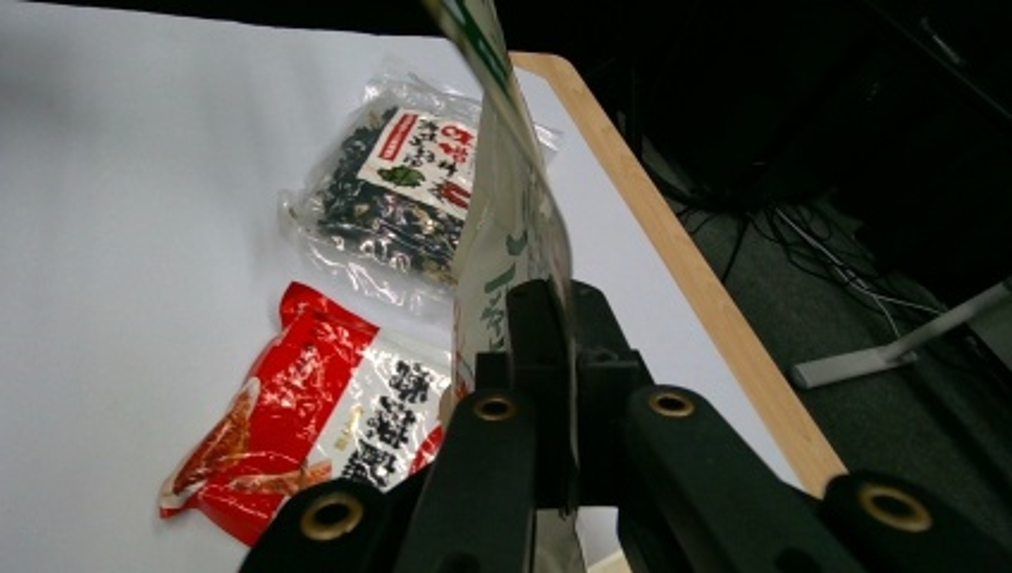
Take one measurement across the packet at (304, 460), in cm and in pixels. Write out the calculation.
Actual size ~ 13.5 cm
Endpoints: (252, 542), (386, 333)
Size in pixels = sqrt((386 - 252)**2 + (542 - 333)**2) = 248 px
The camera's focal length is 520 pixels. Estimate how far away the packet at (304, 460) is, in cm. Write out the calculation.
Distance from the camera = focal length * actual size / size in pixels = 520 * 13.5 / 248 = 28.3 cm
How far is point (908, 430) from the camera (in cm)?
140.6
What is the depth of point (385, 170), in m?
0.403
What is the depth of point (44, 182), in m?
0.343
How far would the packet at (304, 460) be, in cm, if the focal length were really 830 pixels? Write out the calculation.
Distance from the camera = focal length * actual size / size in pixels = 830 * 13.5 / 248 = 45.2 cm
